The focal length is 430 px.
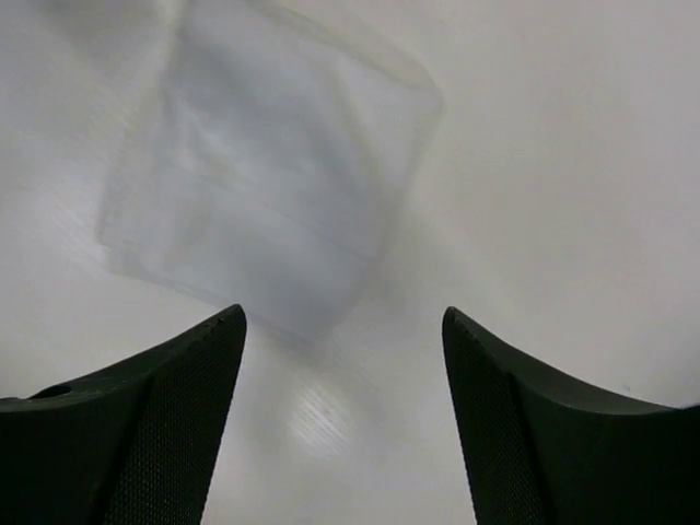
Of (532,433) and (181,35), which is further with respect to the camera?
(181,35)

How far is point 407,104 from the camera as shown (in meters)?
0.280

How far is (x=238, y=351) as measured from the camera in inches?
5.64

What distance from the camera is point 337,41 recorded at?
259 millimetres

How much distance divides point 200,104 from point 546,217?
0.844 ft

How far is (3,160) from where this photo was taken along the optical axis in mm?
244

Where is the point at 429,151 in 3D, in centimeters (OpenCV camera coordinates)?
(4.7, -7.4, 29.3)

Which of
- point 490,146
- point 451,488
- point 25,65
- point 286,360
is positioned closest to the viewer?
point 25,65

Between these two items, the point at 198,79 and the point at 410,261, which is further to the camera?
the point at 410,261

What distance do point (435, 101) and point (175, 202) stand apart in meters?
0.181

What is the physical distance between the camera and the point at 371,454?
37.4 cm

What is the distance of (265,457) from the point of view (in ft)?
1.153

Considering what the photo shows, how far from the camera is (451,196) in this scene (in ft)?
1.007

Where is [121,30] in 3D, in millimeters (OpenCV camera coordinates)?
(-132, -127, 235)

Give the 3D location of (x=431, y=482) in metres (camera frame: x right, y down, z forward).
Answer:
(0.067, 0.210, 0.401)

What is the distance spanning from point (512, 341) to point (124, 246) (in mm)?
305

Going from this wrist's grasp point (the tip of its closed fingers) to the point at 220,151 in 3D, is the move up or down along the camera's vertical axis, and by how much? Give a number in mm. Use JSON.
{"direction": "up", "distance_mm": 86}

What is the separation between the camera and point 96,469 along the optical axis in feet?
0.218

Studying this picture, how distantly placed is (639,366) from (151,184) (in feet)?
1.465

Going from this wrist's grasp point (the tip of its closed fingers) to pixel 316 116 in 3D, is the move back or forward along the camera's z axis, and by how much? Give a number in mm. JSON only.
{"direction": "forward", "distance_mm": 121}

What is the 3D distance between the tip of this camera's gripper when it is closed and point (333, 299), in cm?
16.5

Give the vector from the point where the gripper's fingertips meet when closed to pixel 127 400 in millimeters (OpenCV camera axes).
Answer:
(-35, 6, -74)

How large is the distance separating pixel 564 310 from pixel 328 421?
0.723 ft

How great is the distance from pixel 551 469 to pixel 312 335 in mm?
266

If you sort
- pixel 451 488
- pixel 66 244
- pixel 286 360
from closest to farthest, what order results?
pixel 66 244 → pixel 286 360 → pixel 451 488

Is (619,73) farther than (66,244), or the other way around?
(619,73)

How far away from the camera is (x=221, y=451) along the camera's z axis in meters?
0.341
